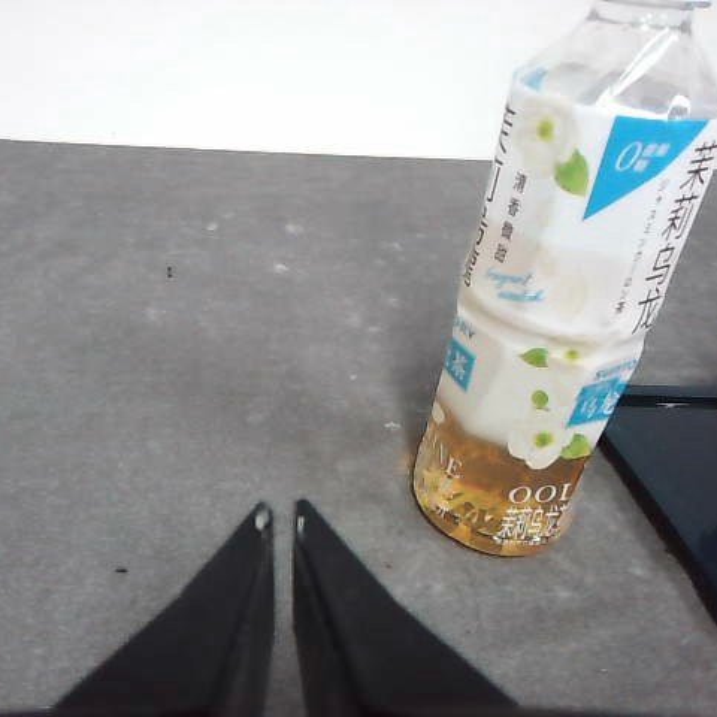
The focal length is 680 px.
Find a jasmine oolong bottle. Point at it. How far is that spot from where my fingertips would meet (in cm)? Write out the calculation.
Where the fingertips would meet: pixel (290, 522), depth ≈ 12.3 cm
Jasmine oolong bottle: pixel (613, 130), depth ≈ 17.0 cm
Forward = object depth - fingertip depth = 17.0 - 12.3 = 4.7 cm
Right of the fingertips ≈ 8.1 cm
Down from the fingertips ≈ -8.7 cm
Straight-line distance = sqrt(forward^2 + right^2 + down^2) = sqrt(4.7^2 + 8.1^2 + (-8.7)^2) = 12.8 cm
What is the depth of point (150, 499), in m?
0.284
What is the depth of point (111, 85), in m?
0.655
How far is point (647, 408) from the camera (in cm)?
36.0
